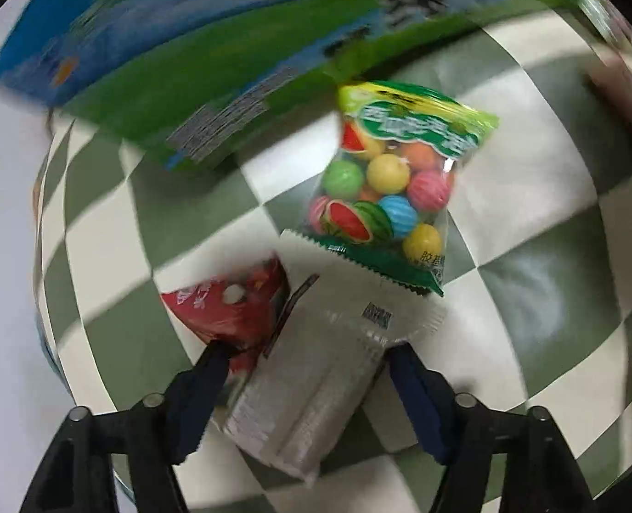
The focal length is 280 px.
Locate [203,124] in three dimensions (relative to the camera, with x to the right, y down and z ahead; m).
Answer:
(-0.049, -0.059, 0.108)

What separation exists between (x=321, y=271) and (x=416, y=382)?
0.202 ft

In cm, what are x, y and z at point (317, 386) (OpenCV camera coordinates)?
(0.1, 5.4, 10.9)

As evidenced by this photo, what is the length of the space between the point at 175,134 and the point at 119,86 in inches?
1.57

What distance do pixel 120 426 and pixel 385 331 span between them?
0.342 ft

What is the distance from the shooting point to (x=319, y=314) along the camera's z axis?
0.115 meters

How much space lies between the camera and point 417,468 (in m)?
0.116

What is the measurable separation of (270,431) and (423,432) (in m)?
0.070

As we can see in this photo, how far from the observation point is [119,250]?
152mm

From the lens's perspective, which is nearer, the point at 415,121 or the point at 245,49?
the point at 245,49

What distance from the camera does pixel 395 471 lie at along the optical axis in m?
0.118

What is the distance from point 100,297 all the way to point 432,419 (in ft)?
0.665

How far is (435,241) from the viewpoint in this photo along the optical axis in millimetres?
119

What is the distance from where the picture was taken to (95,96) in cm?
6.1

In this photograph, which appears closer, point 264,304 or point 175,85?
point 175,85

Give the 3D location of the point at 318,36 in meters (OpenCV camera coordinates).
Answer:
(0.002, -0.089, 0.089)

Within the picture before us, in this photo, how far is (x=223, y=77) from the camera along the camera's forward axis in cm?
8.9

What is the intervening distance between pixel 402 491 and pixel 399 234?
0.145 meters

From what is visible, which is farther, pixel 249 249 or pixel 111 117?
pixel 249 249

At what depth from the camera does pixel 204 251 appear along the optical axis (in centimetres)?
14.4

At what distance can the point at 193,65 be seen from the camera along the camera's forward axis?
7.6 cm
